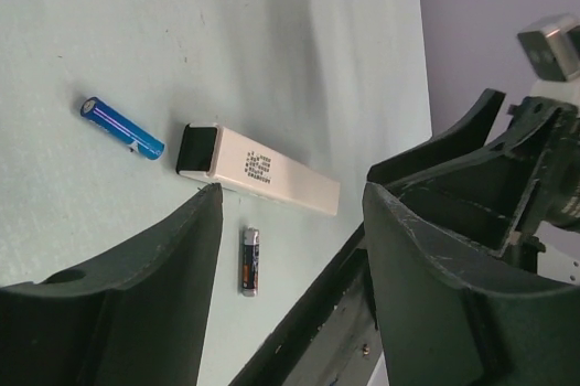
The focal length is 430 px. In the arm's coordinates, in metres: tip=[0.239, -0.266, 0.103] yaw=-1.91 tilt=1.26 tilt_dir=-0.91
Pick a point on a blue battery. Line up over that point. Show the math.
Blue battery: pixel (142, 143)
Going straight down, the gripper lands at: (111, 176)
Error right in the image ≈ 0.011 m
Error up in the image ≈ 0.014 m
Image right, in the arm's axes = (cos(yaw), sin(yaw)) = (cos(-1.91), sin(-1.91)) = (-0.333, -0.943)
Image up, in the arm's axes = (-sin(yaw), cos(yaw)) = (0.943, -0.333)
Move = error right × image right + error up × image up = 0.011 × (-0.333, -0.943) + 0.014 × (0.943, -0.333) = (0.010, -0.015) m
Goal = tip + move = (0.239, -0.266) + (0.010, -0.015) = (0.249, -0.281) m
Length of the move = √(0.010² + (-0.015)²) = 0.018 m
Lined up already (within 0.02 m)? 0.018 < 0.02, so yes
